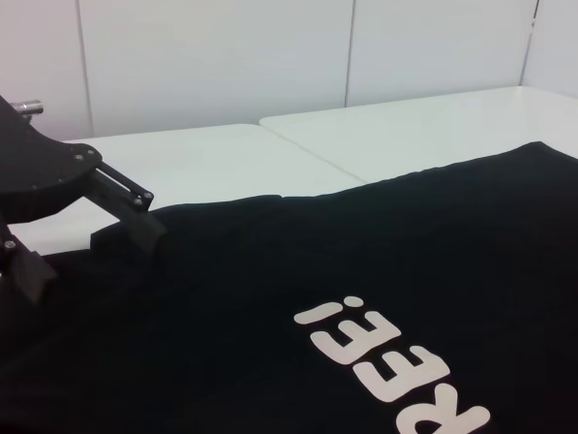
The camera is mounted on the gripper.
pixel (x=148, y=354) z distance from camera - 353 millimeters
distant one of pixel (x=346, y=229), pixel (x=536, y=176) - Pixel (x=536, y=176)
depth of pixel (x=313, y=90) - 922 millimeters
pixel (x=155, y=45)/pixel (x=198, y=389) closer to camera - Pixel (x=198, y=389)
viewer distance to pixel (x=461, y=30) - 1008 millimeters
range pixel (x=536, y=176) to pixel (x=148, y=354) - 505 millimeters
